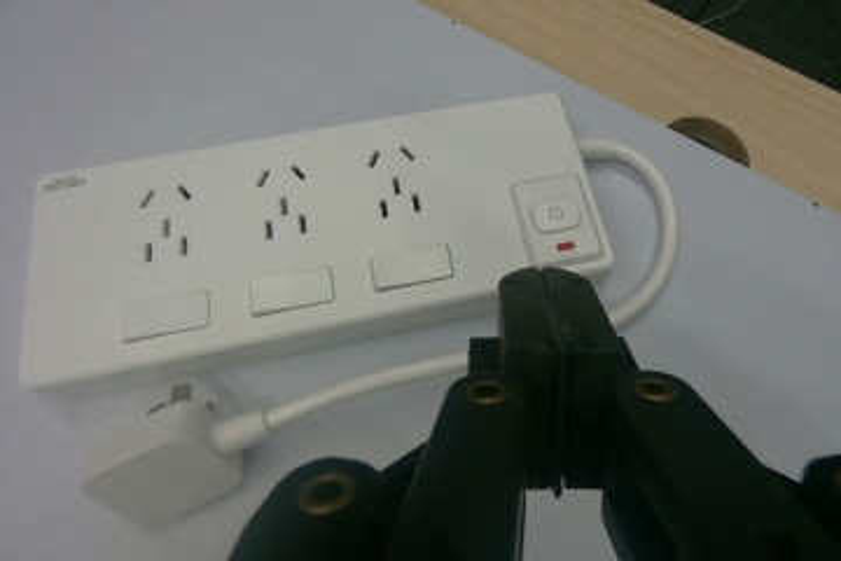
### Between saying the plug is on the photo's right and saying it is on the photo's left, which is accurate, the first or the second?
The second

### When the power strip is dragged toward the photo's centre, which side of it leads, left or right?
Right

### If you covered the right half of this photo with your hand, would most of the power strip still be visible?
Yes

